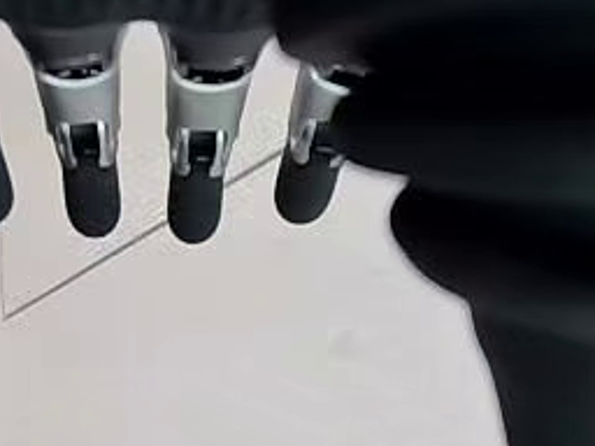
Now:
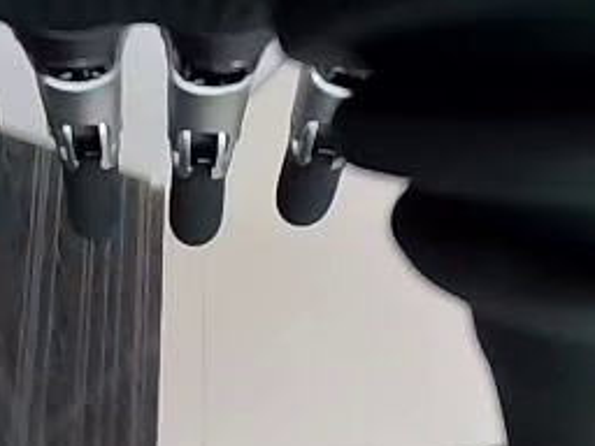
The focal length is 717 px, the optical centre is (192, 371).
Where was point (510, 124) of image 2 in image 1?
on the gripper
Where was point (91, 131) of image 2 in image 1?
on the gripper
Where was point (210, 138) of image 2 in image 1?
on the gripper
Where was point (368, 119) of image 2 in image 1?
on the gripper
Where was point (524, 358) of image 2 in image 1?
on the gripper
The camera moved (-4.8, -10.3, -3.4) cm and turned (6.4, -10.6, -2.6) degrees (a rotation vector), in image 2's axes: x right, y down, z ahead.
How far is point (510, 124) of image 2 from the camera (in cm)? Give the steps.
Match in image 1: it moves with the camera, so can't triangulate
Depth ≈ 5.1 cm
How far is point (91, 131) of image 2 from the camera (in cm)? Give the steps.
Match in image 1: it moves with the camera, so can't triangulate
Depth ≈ 15.8 cm
